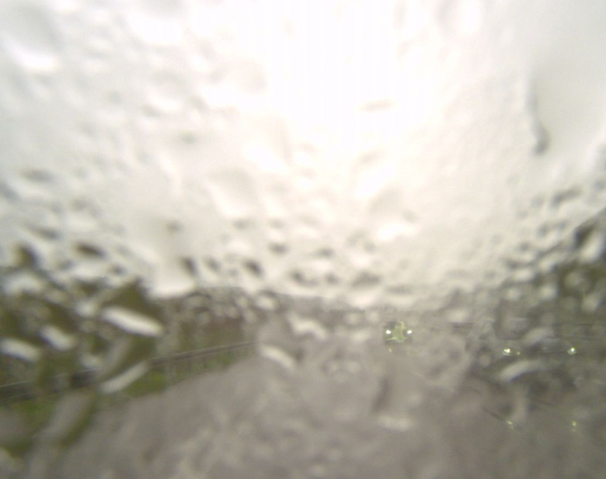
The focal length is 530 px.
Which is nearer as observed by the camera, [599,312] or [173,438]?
[173,438]

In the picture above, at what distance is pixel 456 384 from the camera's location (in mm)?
12901

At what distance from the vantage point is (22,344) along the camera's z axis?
16832 millimetres

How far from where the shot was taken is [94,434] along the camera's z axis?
821 centimetres

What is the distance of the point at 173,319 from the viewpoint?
34535 mm

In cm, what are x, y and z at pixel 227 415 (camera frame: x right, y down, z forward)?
(-141, 330, 958)

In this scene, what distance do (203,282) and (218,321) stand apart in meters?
5.12

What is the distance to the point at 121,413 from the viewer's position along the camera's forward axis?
1014cm

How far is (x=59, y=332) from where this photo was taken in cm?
1983

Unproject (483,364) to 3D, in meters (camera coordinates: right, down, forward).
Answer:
(5.06, 3.52, 14.24)

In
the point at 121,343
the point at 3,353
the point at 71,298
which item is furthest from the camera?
the point at 71,298

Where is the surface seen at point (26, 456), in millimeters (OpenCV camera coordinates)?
(-3686, 2911, 6873)

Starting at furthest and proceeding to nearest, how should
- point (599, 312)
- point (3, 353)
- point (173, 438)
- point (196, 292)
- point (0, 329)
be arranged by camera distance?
point (599, 312), point (196, 292), point (0, 329), point (3, 353), point (173, 438)

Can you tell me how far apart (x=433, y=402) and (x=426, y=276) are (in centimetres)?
820

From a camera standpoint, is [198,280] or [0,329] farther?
[198,280]

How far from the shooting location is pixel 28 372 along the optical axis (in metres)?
14.8

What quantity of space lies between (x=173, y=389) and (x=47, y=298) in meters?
18.8

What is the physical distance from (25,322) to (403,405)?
48.3 feet

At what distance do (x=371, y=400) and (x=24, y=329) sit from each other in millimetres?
13376

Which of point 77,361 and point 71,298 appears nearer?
point 77,361

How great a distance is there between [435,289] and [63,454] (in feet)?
20.1

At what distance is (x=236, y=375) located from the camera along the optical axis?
55.7 feet

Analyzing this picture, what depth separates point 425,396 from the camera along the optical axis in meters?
11.2
